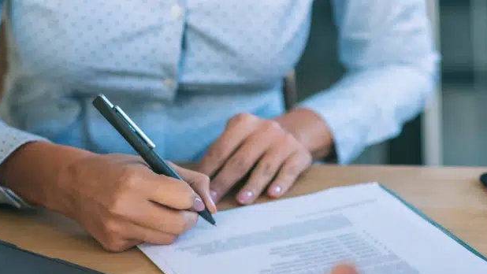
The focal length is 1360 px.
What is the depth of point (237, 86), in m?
1.435
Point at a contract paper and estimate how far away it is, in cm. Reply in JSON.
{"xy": [325, 243], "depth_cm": 104.1}
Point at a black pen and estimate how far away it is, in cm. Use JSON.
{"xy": [140, 142], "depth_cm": 109.1}
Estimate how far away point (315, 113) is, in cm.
135.3
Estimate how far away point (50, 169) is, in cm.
113.0
